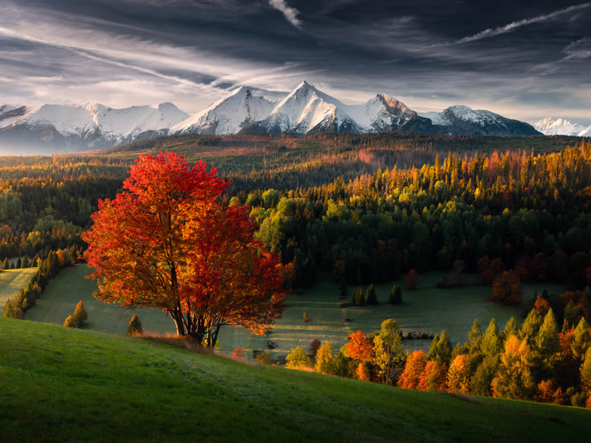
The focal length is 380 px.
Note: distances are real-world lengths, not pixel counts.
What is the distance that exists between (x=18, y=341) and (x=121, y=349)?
4921 mm

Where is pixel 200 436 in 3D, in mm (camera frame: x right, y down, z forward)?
(-2821, 6406, 11332)

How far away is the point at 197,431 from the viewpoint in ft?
38.4

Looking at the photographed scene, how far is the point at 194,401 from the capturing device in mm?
14568

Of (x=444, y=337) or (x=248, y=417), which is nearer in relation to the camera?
(x=248, y=417)

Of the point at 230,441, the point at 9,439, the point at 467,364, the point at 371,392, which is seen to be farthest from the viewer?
the point at 467,364

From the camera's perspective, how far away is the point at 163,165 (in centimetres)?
2877

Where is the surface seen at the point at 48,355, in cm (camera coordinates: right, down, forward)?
(-1136, 620, 1762)

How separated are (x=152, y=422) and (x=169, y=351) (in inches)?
512

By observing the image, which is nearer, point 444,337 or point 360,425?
point 360,425

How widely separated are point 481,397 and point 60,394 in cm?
3122

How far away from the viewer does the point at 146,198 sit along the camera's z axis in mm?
28508

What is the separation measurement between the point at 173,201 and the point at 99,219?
17.7 ft

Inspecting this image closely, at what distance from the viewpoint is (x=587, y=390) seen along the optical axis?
61.2 metres

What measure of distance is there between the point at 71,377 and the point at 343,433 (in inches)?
424

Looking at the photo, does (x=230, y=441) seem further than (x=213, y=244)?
No

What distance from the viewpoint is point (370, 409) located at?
63.2 feet

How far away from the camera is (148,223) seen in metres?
28.0

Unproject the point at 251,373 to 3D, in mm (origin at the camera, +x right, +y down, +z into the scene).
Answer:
(-2626, 9062, 22572)

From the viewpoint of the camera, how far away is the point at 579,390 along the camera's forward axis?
64.8 m

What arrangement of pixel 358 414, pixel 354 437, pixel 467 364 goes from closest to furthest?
1. pixel 354 437
2. pixel 358 414
3. pixel 467 364

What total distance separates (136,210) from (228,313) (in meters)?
10.9

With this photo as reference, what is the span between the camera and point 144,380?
1645cm
